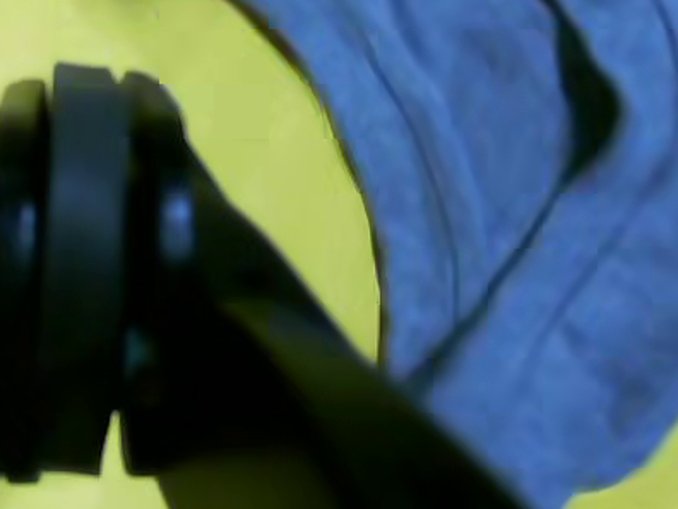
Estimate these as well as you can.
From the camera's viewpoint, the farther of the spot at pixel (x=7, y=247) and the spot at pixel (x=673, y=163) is the spot at pixel (x=673, y=163).
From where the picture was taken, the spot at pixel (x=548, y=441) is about 29 cm away.
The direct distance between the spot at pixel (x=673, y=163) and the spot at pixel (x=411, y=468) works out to 27 cm.
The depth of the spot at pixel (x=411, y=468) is 7 cm.
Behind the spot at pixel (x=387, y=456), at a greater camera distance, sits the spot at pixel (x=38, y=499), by 14 cm.
